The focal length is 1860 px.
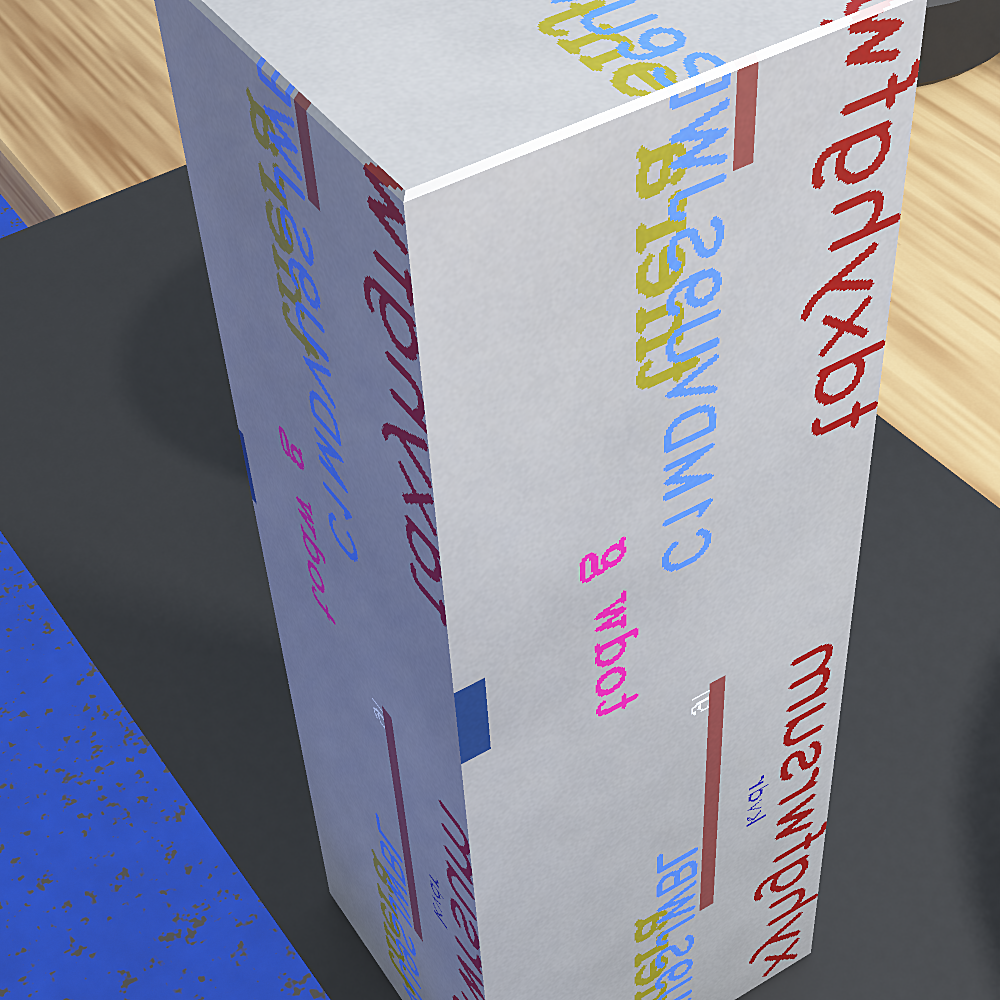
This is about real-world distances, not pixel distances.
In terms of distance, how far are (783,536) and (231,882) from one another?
1.289m

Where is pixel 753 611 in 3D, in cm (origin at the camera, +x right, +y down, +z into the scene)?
(3.9, 1.7, 28.7)

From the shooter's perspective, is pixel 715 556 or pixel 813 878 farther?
pixel 813 878

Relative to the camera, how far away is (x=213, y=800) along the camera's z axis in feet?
1.344

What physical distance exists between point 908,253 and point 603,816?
28.8 centimetres

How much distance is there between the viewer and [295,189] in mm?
229

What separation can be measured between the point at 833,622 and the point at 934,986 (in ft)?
0.346

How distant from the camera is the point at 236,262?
10.34 inches

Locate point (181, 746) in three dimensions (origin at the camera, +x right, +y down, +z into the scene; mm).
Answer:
(-72, 56, 421)

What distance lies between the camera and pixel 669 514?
0.260 m

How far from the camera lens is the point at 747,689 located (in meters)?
0.300

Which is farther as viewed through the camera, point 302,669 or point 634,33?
point 302,669

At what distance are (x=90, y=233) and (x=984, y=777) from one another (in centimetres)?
31.4

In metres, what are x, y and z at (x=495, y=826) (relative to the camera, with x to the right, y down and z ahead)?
(-0.001, 0.050, 0.283)

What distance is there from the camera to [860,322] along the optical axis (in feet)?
0.847

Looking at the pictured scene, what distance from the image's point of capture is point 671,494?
25.8 centimetres

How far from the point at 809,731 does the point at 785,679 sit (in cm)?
1.9

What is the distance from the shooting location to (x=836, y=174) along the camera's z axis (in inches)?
9.33

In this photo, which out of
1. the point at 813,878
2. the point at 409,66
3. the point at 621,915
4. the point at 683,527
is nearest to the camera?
the point at 409,66

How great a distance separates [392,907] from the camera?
1.130ft

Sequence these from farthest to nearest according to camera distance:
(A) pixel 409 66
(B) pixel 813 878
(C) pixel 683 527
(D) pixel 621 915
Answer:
(B) pixel 813 878 > (D) pixel 621 915 > (C) pixel 683 527 > (A) pixel 409 66

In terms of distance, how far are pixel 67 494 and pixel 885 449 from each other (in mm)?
212

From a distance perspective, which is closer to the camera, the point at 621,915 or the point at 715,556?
the point at 715,556
